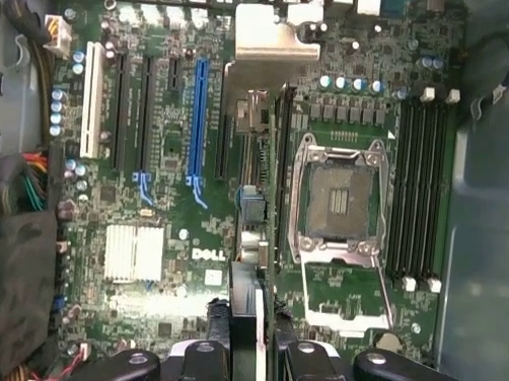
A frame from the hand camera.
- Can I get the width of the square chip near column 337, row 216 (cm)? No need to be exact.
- 5 centimeters
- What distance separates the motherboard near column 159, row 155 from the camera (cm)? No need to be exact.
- 31 centimeters
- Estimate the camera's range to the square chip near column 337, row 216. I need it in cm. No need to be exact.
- 32 centimeters
